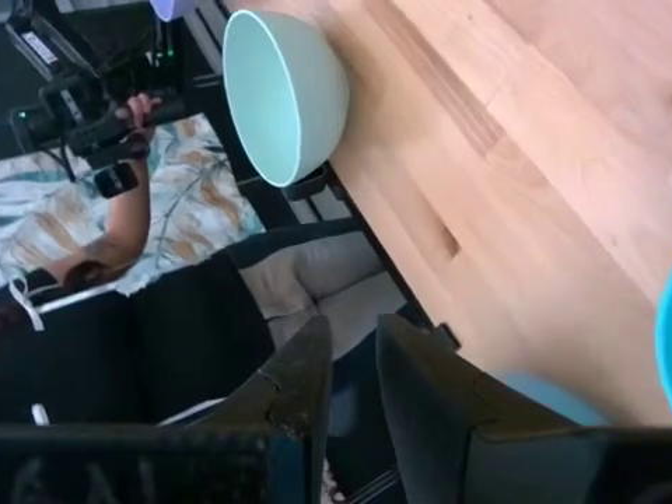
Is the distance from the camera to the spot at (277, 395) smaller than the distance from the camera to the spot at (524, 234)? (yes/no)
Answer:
Yes.
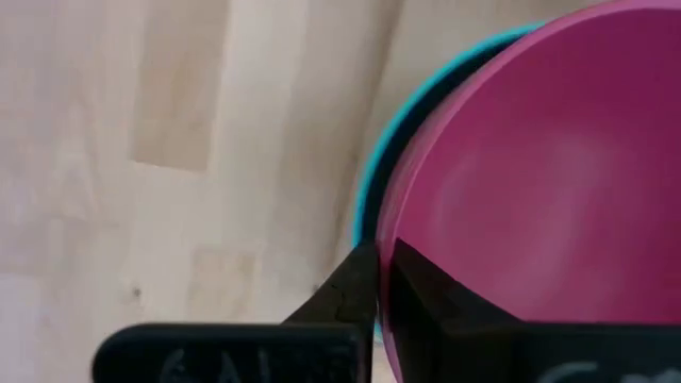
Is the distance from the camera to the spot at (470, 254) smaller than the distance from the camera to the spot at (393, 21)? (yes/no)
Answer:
Yes.
